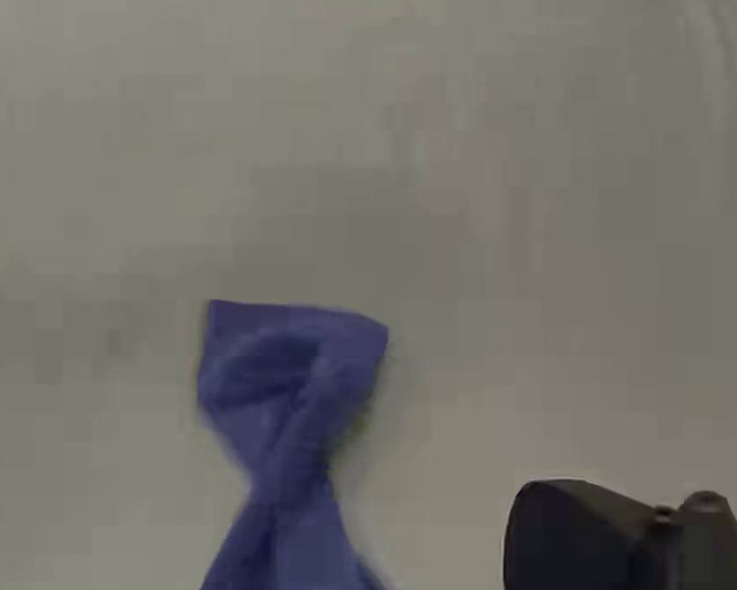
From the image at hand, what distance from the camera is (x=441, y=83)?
0.351 m

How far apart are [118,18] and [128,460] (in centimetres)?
39.5

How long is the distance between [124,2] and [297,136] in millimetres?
271

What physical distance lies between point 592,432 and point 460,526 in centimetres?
8.2

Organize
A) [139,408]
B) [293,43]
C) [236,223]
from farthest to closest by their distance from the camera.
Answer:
[293,43] > [236,223] > [139,408]

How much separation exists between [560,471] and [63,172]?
34.5 cm

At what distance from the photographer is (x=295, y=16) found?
385 mm

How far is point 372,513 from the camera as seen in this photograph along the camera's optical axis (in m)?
0.213

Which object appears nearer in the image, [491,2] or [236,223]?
[236,223]

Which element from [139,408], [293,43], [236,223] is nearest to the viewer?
[139,408]

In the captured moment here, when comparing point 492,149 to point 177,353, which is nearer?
point 177,353

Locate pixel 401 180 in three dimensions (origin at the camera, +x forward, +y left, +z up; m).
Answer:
(0.302, -0.021, 0.068)

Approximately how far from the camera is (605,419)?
0.243m

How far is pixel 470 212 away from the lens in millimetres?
295

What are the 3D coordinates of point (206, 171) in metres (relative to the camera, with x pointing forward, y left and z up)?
(0.292, 0.099, 0.077)

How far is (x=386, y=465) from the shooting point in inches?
8.80

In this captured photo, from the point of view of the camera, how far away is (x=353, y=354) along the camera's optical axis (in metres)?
0.240

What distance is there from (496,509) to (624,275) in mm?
156

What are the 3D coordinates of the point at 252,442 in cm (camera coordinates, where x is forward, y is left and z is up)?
(22.1, 5.0, -6.8)

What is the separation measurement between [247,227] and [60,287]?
11.4 cm

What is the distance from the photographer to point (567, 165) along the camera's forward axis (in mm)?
322

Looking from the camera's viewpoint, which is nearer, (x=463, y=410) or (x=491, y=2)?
(x=463, y=410)

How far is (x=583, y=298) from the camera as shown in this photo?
0.275m
